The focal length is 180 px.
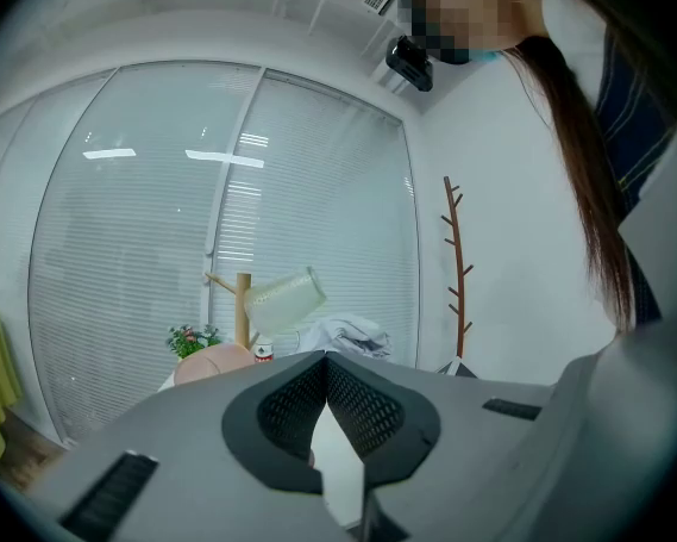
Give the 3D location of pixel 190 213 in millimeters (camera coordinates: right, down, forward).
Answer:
(-559, -211, 539)

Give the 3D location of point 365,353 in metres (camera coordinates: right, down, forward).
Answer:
(0.105, 0.312, 0.653)

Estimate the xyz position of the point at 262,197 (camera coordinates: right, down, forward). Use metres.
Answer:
(-0.316, -0.306, 0.672)

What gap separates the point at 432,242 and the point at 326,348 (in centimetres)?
92.8

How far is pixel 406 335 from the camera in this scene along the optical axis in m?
0.97

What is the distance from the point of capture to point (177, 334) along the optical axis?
0.42 m

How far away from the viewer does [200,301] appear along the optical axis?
21.54 inches

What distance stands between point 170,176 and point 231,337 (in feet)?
2.21

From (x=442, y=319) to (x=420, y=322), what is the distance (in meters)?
0.22

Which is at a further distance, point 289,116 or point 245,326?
point 289,116

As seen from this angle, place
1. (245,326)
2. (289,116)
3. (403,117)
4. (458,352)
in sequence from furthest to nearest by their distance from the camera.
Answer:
(403,117) → (458,352) → (289,116) → (245,326)

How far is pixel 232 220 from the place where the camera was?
0.62 m

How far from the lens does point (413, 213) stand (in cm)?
105.4

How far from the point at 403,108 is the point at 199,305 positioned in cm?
191.4

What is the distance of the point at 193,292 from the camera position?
0.54 m

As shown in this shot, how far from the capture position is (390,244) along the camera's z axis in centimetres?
95.1

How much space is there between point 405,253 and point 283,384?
1023mm

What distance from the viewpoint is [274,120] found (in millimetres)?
698

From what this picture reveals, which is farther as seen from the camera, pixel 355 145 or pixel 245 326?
pixel 355 145

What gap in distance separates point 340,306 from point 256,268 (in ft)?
1.30

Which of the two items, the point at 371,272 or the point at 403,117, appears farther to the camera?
the point at 403,117

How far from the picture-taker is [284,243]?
70.7 centimetres

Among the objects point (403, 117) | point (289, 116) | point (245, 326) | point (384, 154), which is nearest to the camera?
point (245, 326)
